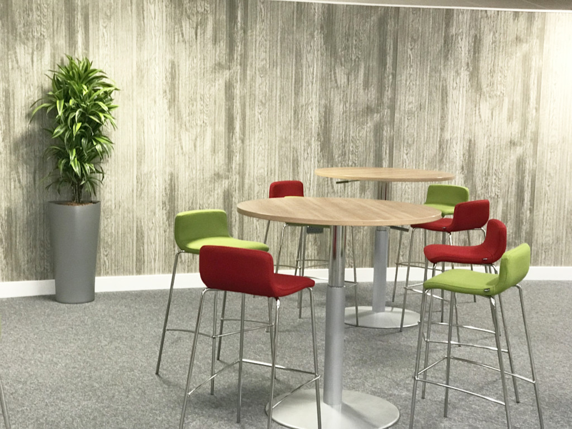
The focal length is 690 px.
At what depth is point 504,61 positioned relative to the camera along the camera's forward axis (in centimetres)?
686

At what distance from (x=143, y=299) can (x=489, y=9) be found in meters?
4.33

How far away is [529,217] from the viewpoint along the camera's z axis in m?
7.04

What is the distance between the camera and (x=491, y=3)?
6832 mm

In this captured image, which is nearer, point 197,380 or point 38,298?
point 197,380

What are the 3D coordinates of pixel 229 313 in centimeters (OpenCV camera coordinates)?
(-44, 78, 540)

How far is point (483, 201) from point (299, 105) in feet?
7.69

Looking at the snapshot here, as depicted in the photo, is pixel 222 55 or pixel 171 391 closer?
pixel 171 391

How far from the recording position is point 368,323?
5.25 m

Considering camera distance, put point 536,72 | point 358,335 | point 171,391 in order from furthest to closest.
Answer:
point 536,72 > point 358,335 > point 171,391

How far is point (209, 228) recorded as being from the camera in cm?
414

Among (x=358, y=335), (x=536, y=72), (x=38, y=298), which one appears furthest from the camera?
(x=536, y=72)

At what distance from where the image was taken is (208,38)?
20.5 feet

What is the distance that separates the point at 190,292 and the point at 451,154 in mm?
2913

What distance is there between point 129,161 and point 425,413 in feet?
12.0

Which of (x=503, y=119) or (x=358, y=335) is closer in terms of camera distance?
(x=358, y=335)

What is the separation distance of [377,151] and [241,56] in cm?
160

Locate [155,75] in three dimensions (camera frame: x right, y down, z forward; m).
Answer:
(-1.17, -1.25, 6.16)

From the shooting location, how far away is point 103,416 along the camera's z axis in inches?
136

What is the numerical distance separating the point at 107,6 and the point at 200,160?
1546 mm

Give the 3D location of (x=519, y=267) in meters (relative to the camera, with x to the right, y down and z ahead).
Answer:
(1.09, 0.25, 3.21)

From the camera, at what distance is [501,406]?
12.3 ft

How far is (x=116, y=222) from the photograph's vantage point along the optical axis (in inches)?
243
